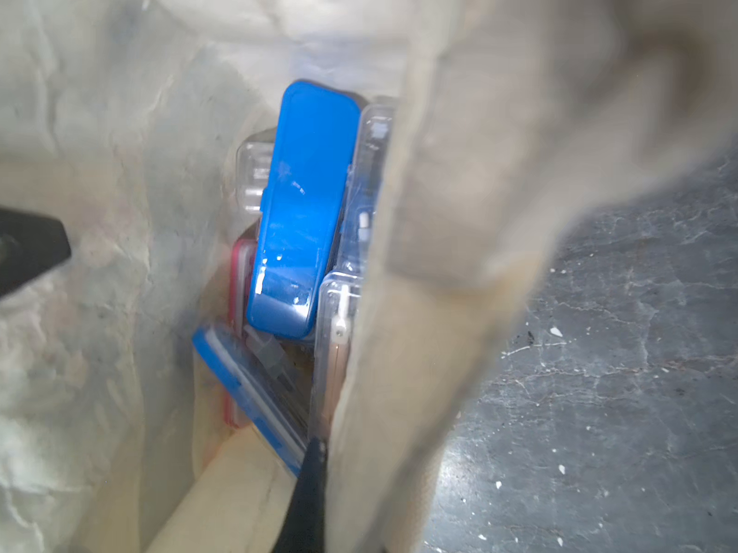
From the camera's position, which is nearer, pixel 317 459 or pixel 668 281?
pixel 317 459

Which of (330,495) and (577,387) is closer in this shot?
(330,495)

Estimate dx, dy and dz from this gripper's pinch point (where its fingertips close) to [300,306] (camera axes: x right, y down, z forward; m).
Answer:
(-0.030, -0.034, 0.082)

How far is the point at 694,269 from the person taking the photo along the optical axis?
0.854 ft

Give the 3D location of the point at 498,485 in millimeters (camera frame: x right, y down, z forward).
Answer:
(110, 168, 282)

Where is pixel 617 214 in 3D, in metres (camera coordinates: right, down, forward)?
(0.190, -0.045, 0.265)

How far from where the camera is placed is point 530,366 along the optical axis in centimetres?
27.6

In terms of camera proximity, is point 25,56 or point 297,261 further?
point 297,261

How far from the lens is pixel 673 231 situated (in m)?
0.261

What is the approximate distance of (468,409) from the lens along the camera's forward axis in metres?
0.283

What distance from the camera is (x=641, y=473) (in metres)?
0.268

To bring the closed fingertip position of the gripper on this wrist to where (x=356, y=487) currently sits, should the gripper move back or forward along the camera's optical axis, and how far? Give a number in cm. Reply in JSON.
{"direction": "back", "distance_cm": 2.1}

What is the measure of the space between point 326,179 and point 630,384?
27.7 centimetres

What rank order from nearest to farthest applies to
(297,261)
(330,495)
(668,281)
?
(330,495) → (297,261) → (668,281)

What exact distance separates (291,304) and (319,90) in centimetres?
10.8

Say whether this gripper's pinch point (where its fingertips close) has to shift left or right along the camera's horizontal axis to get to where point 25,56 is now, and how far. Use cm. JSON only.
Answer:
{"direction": "left", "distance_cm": 8.6}

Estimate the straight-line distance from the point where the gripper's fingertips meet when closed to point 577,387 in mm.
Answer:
253

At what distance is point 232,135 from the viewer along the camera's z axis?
168mm

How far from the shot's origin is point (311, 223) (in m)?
0.174

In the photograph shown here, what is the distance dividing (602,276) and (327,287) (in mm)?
227

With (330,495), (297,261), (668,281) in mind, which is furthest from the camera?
(668,281)

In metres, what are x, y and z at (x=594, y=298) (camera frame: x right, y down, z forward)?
(0.176, 0.017, 0.269)

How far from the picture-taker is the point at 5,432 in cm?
8.1

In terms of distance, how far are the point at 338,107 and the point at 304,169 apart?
3.5cm

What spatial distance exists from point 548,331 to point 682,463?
0.127m

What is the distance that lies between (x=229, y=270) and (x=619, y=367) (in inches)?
11.89

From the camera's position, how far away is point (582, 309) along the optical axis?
270mm
